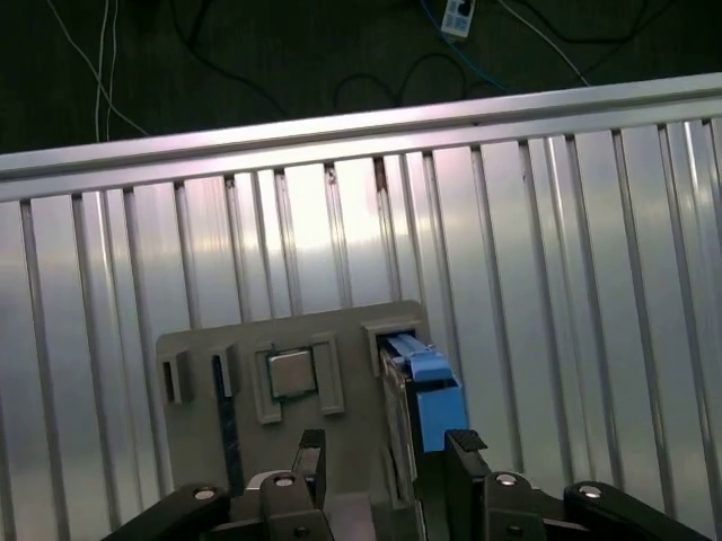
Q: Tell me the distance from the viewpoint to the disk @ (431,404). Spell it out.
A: eight inches
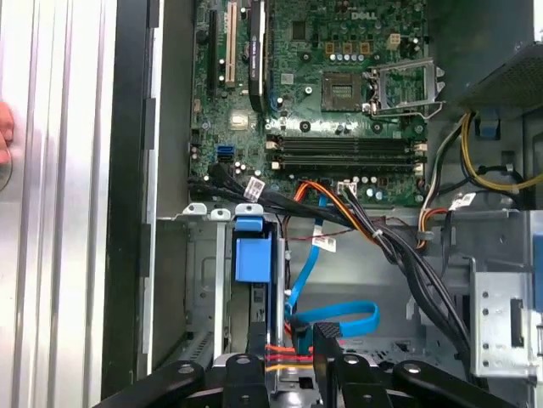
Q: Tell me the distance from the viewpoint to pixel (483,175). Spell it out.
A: fourteen inches
